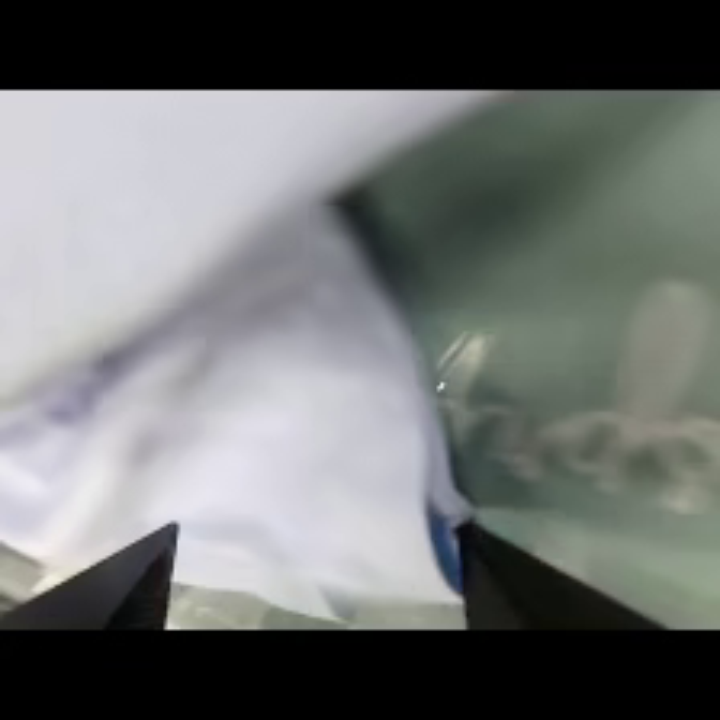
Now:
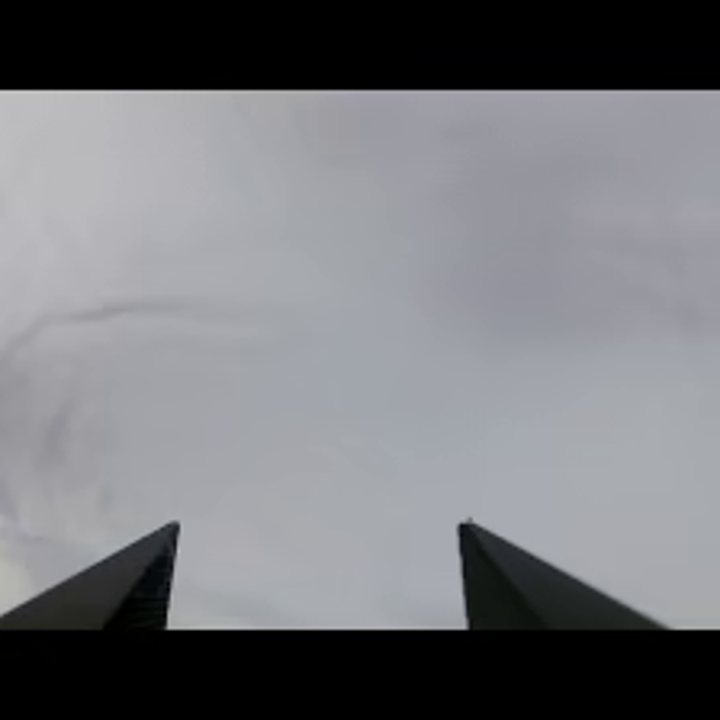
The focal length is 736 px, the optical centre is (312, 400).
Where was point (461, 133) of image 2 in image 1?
out of view
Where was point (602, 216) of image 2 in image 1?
out of view
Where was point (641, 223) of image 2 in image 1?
out of view
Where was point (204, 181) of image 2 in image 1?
out of view
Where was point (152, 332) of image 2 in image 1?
out of view
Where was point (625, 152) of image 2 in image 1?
out of view
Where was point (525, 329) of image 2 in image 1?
out of view
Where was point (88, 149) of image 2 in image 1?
out of view
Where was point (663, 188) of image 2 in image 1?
out of view
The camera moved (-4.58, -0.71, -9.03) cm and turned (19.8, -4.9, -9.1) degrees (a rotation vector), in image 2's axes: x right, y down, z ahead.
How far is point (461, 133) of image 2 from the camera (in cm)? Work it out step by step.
Same point in image 1: out of view, so can't triangulate
Depth by eye ~ 22.4 cm
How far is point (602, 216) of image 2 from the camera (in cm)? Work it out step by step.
Same point in image 1: out of view, so can't triangulate
Depth by eye ~ 20.5 cm
